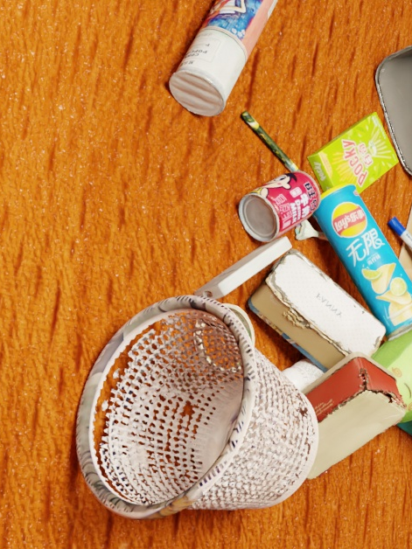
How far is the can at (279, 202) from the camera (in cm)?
103.1
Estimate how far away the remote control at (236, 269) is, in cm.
98.5
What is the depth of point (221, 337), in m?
0.974
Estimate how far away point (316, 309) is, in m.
0.992
